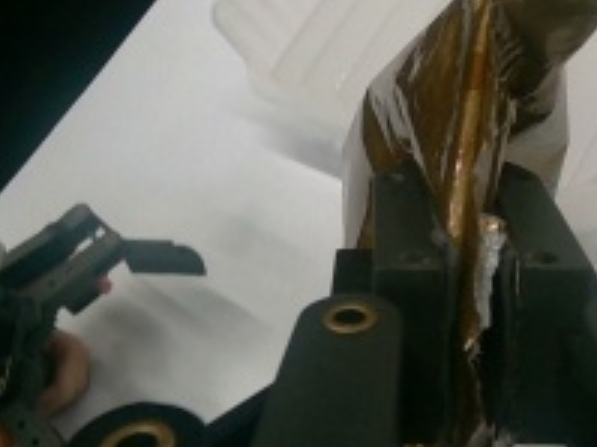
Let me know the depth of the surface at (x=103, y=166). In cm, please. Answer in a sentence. From where the picture was taken, the surface at (x=103, y=166) is about 51.6 cm away.
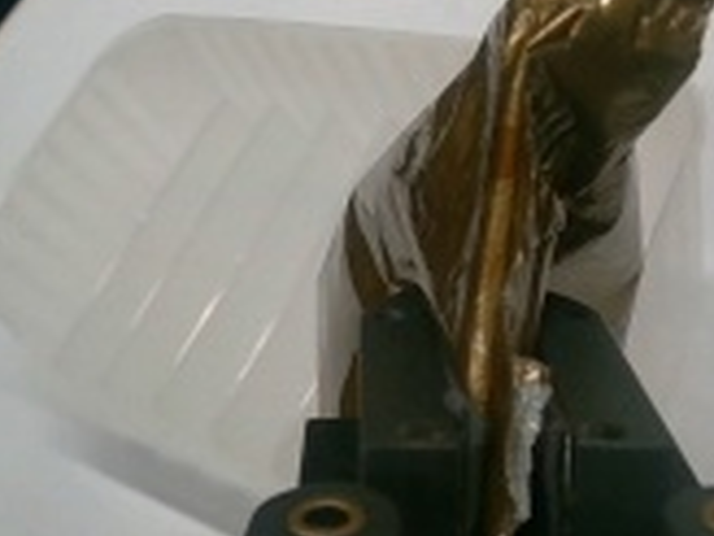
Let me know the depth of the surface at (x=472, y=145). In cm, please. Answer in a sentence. From where the picture was taken, the surface at (x=472, y=145) is about 9.7 cm away.
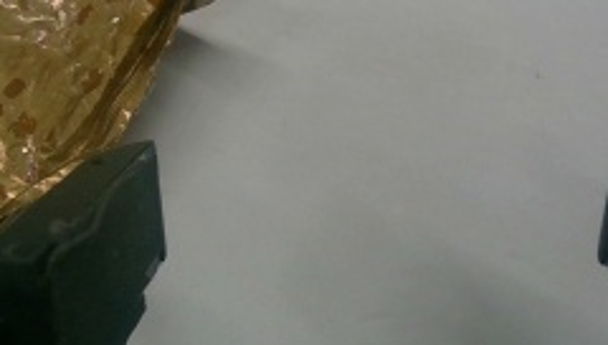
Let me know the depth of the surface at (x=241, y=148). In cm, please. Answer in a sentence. From where the picture was taken, the surface at (x=241, y=148) is about 14.9 cm away.
